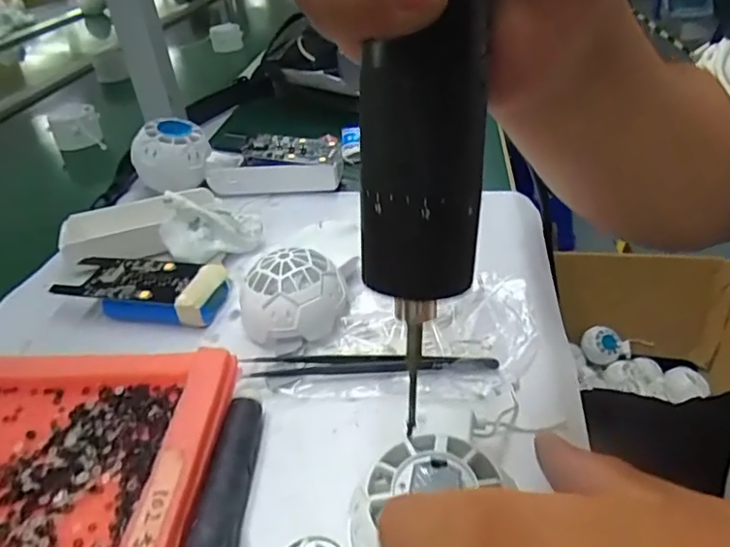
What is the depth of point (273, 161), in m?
0.452
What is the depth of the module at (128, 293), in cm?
35.3
